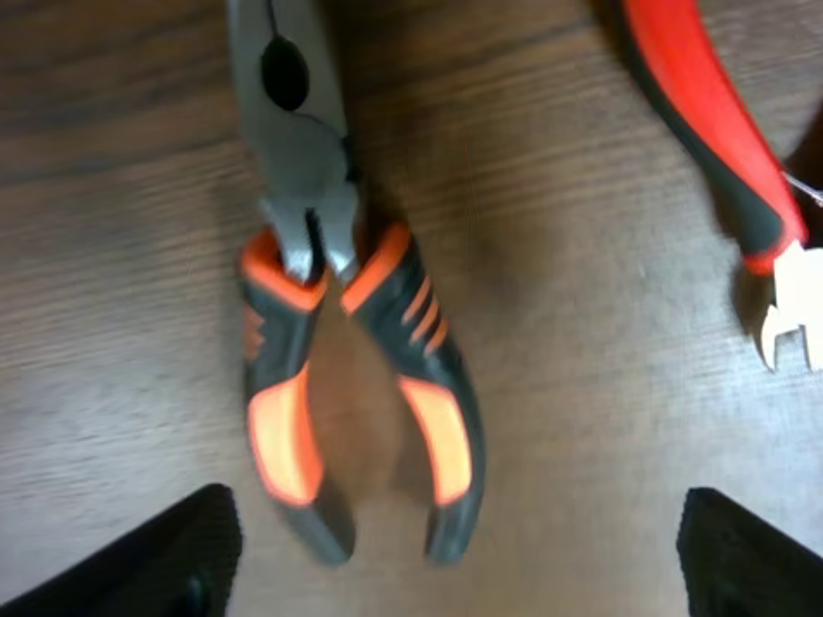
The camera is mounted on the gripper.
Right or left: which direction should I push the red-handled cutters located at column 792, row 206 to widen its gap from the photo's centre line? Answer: Right
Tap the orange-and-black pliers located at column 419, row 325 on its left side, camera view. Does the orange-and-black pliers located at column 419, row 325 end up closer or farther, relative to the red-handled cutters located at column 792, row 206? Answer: Closer
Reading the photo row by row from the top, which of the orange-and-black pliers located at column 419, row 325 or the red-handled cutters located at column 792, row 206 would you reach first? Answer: The red-handled cutters
